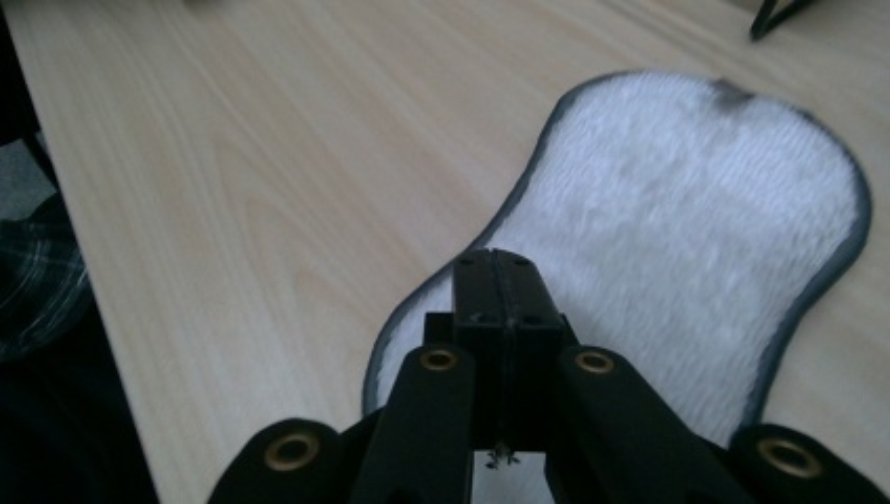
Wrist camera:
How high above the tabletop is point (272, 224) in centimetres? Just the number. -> 0
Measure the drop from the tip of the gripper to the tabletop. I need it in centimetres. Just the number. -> 4
